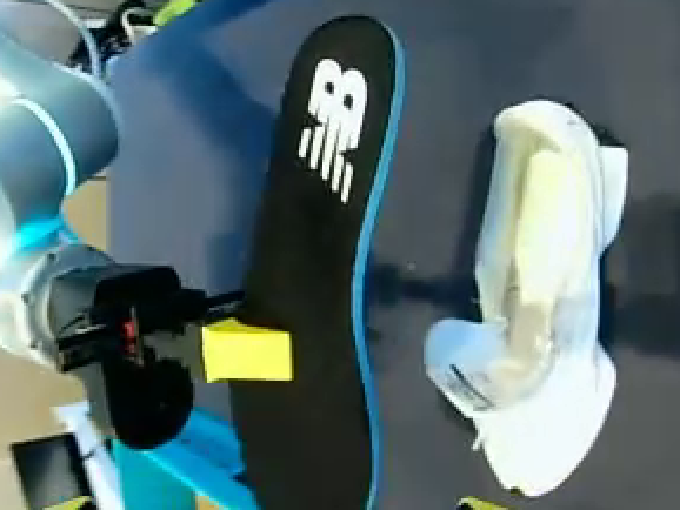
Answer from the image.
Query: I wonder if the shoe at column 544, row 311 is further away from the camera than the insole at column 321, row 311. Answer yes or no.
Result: yes
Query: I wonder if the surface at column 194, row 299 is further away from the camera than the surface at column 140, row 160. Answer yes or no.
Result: no
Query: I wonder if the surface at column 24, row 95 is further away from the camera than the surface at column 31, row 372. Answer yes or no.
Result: no
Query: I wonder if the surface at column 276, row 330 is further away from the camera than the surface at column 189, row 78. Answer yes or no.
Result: no
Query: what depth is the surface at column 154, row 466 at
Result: 68.1 cm
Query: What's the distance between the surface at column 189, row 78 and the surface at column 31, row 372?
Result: 204.5 cm
